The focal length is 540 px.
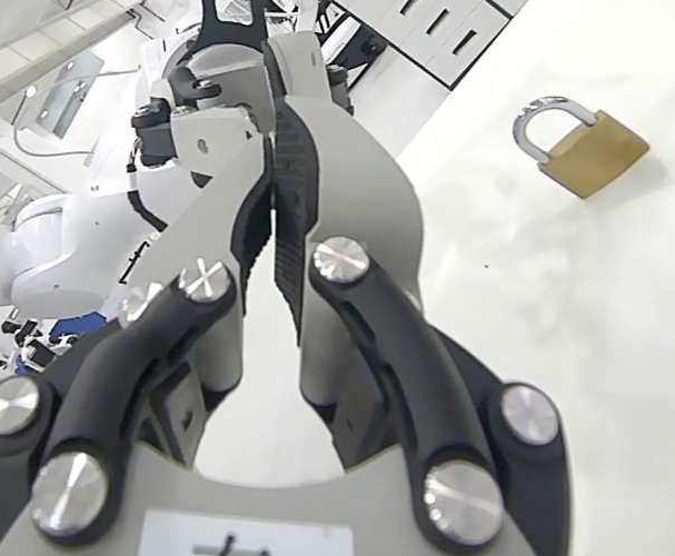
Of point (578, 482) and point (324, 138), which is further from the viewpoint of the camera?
point (578, 482)

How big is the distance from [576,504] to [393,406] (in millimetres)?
201

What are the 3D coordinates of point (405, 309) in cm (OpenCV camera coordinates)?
(1.0, 0.4, 8.5)

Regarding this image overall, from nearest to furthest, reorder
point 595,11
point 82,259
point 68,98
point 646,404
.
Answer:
point 646,404 < point 595,11 < point 82,259 < point 68,98

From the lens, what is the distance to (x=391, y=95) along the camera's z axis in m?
2.94

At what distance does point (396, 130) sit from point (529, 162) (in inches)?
93.83

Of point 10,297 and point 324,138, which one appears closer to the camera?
point 324,138

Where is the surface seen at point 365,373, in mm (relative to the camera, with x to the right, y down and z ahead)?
(4, 13, 85)

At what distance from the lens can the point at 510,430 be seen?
79 mm

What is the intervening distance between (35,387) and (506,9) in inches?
87.84

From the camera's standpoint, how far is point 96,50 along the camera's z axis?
509.7cm

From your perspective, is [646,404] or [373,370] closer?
[373,370]

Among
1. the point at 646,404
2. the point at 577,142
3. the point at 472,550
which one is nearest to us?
the point at 472,550

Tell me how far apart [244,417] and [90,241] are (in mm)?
282

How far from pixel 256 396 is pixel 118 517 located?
566 millimetres

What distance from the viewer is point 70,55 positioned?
500.6cm

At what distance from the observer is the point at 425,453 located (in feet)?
0.23

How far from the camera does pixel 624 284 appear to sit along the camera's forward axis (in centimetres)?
26.7

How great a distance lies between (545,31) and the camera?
1.384ft

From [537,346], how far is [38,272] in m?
0.38

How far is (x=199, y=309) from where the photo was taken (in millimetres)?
85

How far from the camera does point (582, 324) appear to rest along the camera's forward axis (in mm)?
281

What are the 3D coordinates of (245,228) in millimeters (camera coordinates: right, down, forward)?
(-16, -9, 101)
